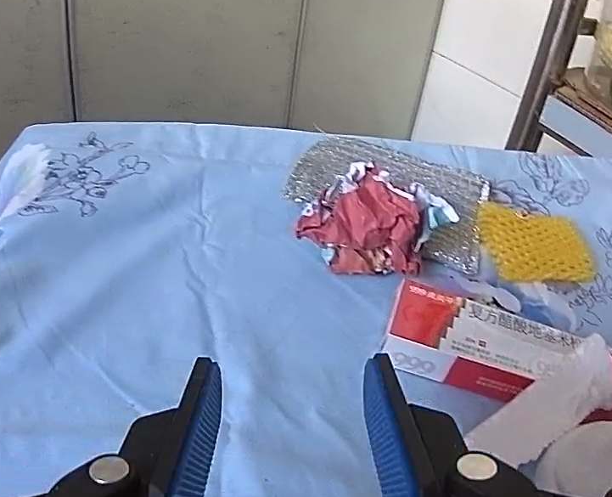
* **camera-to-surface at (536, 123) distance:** 531 mm
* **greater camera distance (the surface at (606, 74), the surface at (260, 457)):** the surface at (606, 74)
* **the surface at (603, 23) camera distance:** 455 mm
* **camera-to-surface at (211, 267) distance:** 277 mm
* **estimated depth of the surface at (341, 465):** 201 mm
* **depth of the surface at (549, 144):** 553 mm
